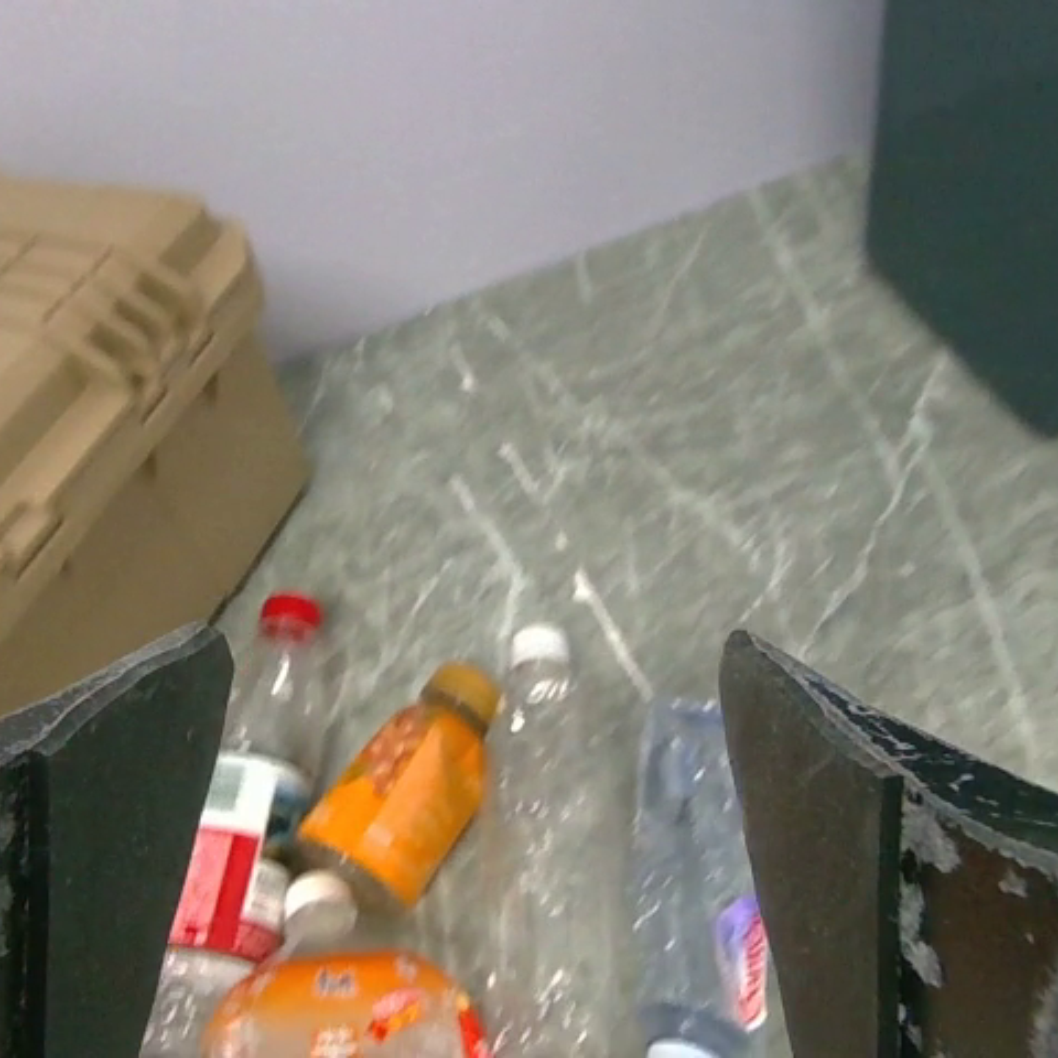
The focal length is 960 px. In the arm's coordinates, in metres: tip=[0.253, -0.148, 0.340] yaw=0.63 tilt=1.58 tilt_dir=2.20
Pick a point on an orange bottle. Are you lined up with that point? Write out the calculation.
Orange bottle: pixel (380, 832)
Where the gripper would land if lowered straight down: below the picture
Error right in the picture ≈ -0.086 m
Error up in the picture ≈ 0.082 m
Picture right, in the arm's axes = (cos(yaw), sin(yaw)) = (cos(0.63), sin(0.63)) = (0.808, 0.589)
Picture up, in the arm's axes = (-sin(yaw), cos(yaw)) = (-0.589, 0.808)
Move = error right × picture right + error up × picture up = -0.086 × (0.808, 0.589) + 0.082 × (-0.589, 0.808) = (-0.118, 0.016) m
New position = tip + move = (0.253, -0.148) + (-0.118, 0.016) = (0.135, -0.132) m
Length of the move = √((-0.118)² + 0.016²) = 0.119 m
Lined up (within 0.02 m)? 0.119 ≥ 0.02, so no
